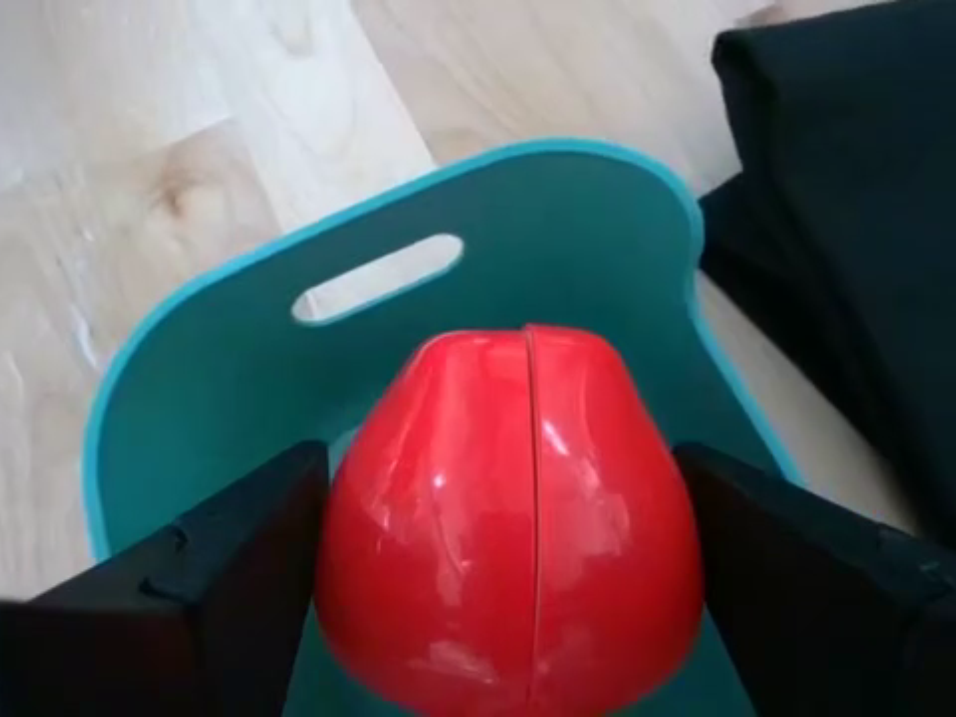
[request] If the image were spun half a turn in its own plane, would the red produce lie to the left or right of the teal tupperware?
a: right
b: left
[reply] b: left
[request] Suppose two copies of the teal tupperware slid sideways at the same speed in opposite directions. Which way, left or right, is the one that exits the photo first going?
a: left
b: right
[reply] a: left
